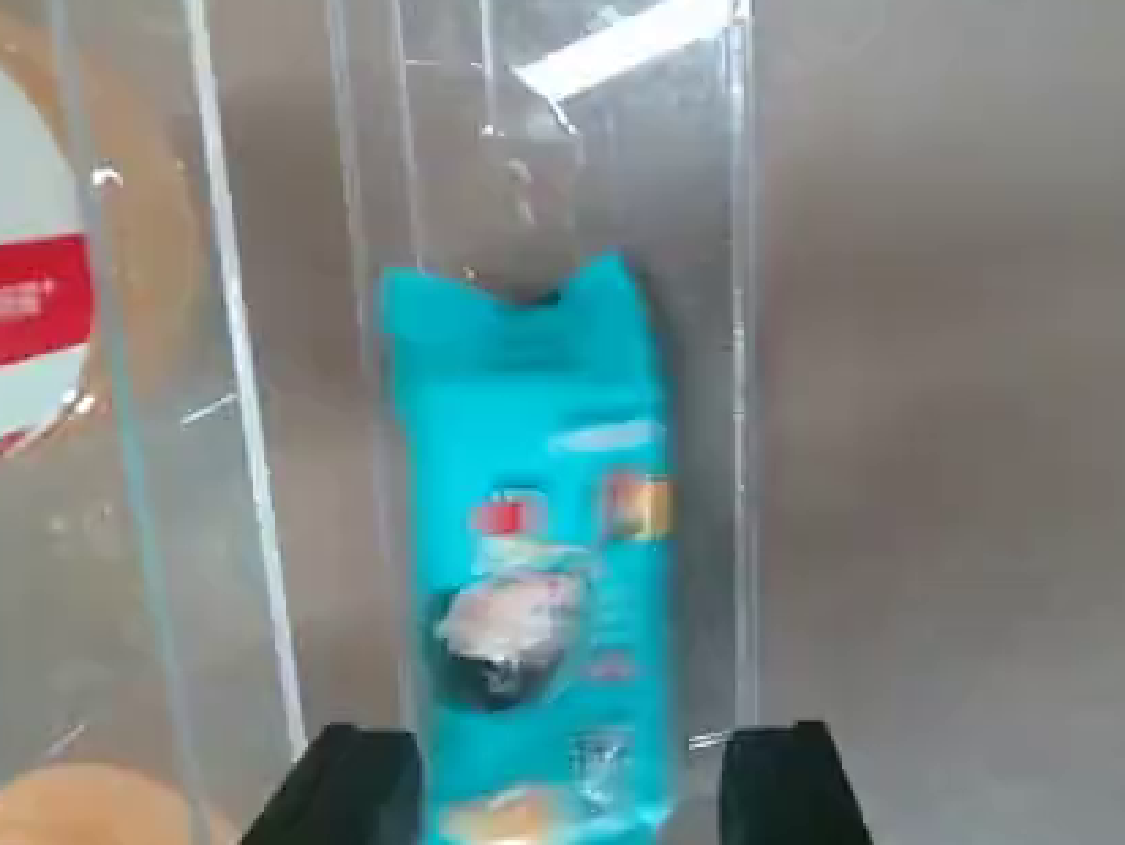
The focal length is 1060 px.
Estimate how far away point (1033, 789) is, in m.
0.24
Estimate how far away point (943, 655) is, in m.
0.24
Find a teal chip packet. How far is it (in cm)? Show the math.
Pixel: (529, 404)
Edges: (413, 584), (665, 567)
Apparent size = sqrt((665 - 413)**2 + (584 - 567)**2) = 253 px
True size ~ 4.6 cm
Depth = focal length * true size / apparent size = 1060 * 4.6 / 253 = 19.3 cm
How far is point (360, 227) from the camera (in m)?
0.23
